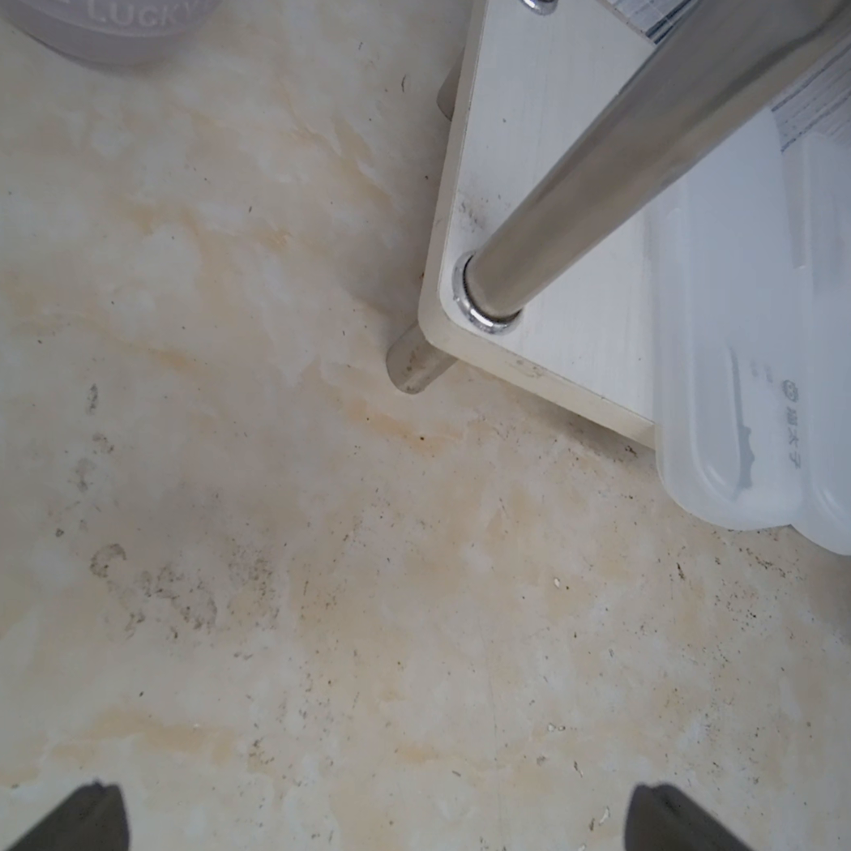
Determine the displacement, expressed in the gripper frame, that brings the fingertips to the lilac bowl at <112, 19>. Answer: 8.3 centimeters to the left, 13.8 centimeters up, 16.6 centimeters forward
